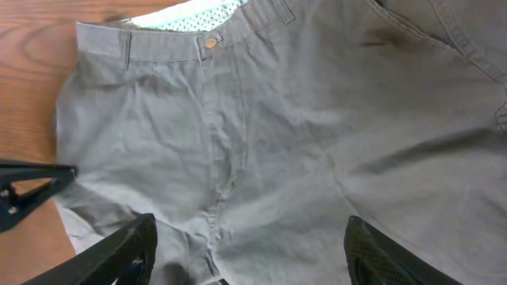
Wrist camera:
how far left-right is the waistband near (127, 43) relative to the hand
169 millimeters left
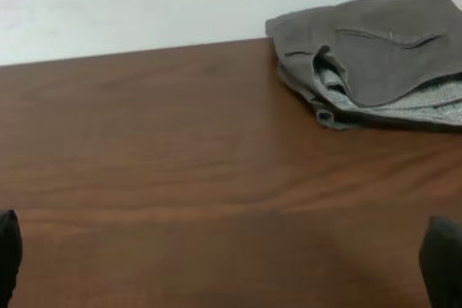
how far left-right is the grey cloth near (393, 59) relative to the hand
183 millimeters right
